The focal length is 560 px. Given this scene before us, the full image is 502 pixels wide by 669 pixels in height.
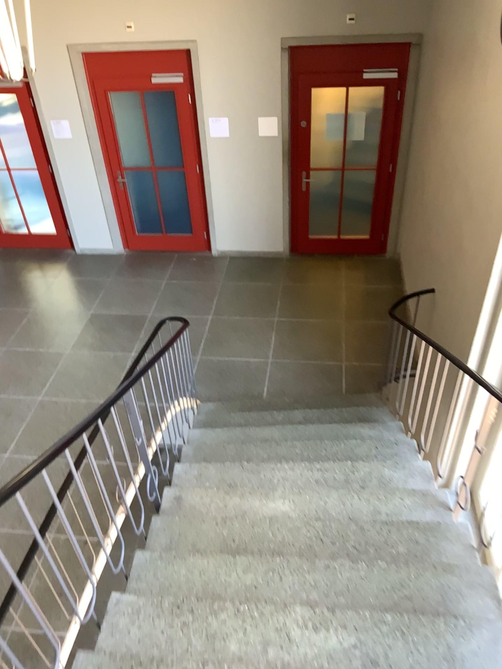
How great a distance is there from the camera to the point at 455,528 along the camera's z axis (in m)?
2.85

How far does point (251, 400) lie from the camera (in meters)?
4.80

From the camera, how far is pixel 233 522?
2936 millimetres

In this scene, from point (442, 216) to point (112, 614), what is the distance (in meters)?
3.52

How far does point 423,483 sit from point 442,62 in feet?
11.0

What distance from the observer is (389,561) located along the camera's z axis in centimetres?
260

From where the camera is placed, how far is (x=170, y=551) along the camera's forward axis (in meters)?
2.72

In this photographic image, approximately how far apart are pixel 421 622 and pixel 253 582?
703 millimetres

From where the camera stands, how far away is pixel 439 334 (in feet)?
13.9

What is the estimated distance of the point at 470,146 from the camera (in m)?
3.62

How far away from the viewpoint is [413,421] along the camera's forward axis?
385cm

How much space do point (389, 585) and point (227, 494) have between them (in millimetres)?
1102

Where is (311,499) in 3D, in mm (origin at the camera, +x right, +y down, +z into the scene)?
(344, 966, 3135)

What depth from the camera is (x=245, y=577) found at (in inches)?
97.4

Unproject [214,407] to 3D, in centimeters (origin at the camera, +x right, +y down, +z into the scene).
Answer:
(-30, 68, 472)

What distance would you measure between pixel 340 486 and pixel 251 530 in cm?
68

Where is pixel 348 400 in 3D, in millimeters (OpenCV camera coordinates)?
(853, 632, 4863)
